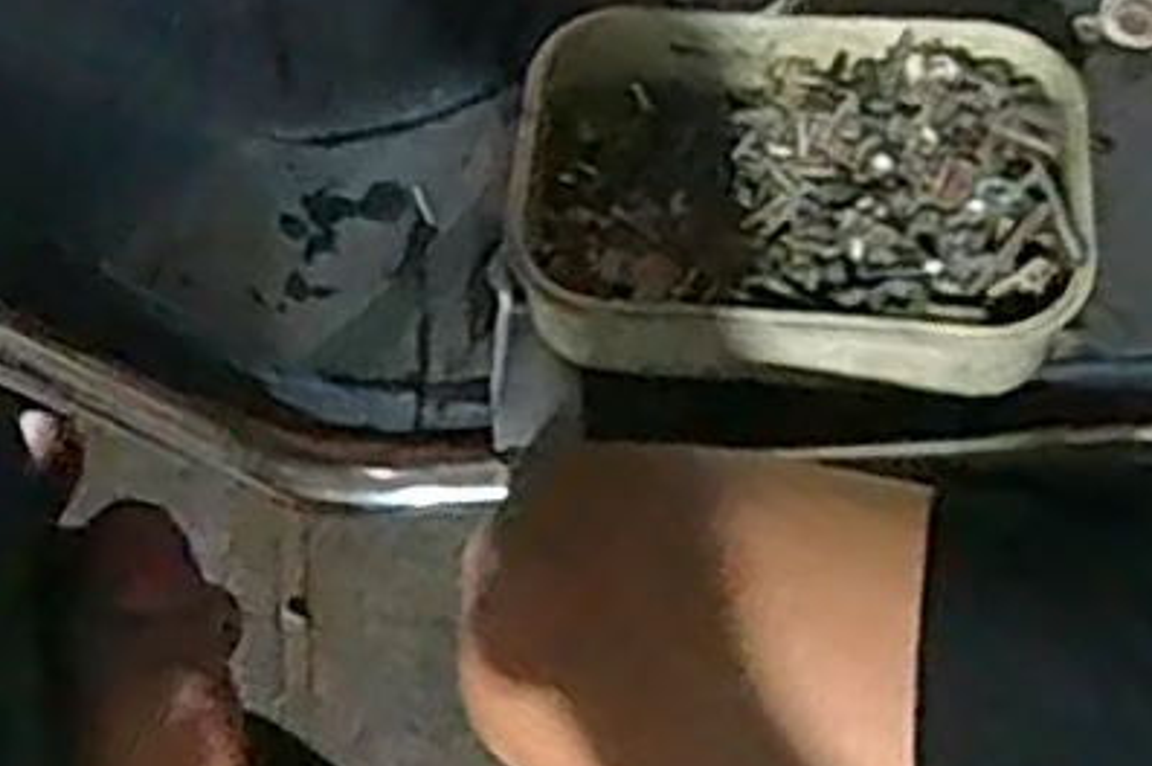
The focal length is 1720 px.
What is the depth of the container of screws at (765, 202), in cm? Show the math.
Endpoints: (508, 175), (1096, 217)
True span ≈ 20.0 cm
Span in pixels = √((1096 − 508)² + (217 − 175)²) = 589 px
Distance = focal length × true span ÷ span in pixels = 1720 × 20.0 ÷ 589 = 58.4 cm
